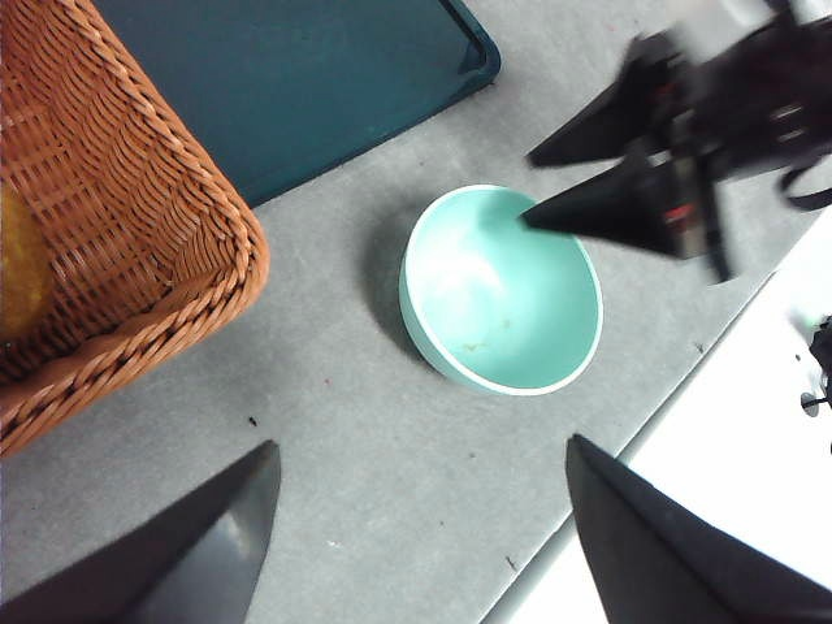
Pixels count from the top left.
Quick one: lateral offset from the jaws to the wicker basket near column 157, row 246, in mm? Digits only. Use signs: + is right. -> -132
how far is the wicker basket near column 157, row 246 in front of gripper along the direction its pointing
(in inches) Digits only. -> 7.0
